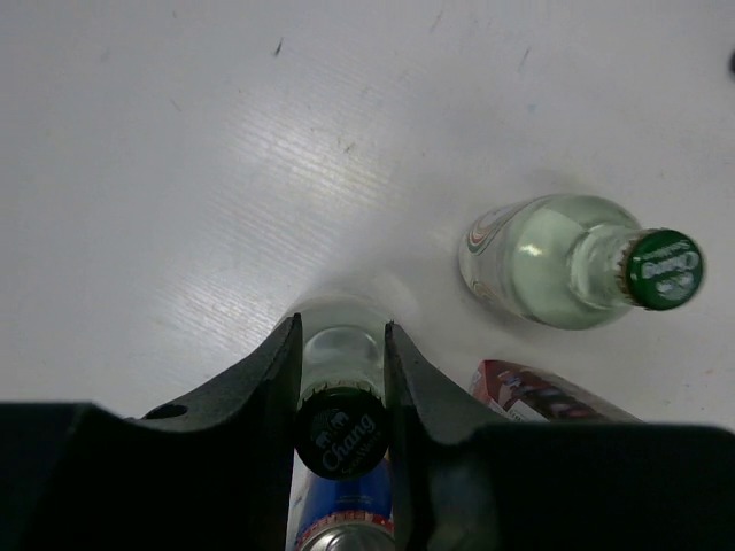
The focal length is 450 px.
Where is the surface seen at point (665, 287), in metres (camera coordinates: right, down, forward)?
(0.097, 0.003, 0.145)

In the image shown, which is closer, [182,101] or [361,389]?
[361,389]

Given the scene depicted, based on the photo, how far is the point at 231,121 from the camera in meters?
0.297

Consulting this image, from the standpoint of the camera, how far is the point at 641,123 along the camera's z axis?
31.0 centimetres

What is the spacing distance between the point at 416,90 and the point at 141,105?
18.2cm

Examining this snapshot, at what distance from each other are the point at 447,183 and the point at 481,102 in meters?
0.059

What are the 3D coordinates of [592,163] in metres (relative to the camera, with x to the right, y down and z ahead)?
(0.157, -0.080, 0.310)

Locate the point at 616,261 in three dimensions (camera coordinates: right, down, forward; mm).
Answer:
(86, -6, 153)

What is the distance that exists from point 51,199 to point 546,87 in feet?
1.121

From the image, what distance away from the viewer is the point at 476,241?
0.846 feet

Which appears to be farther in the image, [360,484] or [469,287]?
[469,287]

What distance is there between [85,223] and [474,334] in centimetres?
27.6

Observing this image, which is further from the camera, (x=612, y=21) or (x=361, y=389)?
(x=612, y=21)

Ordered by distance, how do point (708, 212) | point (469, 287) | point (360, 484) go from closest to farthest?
point (360, 484), point (469, 287), point (708, 212)

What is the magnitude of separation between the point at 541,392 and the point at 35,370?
1.077ft

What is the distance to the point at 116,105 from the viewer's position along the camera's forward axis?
0.962 ft

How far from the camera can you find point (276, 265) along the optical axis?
0.306 metres

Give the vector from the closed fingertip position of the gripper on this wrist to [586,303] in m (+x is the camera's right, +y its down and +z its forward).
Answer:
(0.094, -0.008, 0.029)

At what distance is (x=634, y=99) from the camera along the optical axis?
0.308 metres

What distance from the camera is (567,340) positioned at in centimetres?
32.0

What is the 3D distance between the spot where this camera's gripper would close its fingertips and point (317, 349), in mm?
13

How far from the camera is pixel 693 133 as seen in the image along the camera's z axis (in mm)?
312

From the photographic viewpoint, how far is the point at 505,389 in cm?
26.9

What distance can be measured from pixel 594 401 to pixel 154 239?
28.4 cm

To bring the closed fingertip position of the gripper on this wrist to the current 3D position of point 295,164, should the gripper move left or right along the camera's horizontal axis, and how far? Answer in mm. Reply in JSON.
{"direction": "left", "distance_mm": 41}

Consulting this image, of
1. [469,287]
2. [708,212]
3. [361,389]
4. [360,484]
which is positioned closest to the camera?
[361,389]

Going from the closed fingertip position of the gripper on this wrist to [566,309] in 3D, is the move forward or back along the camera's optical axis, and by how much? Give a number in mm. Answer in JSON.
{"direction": "forward", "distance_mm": 40}
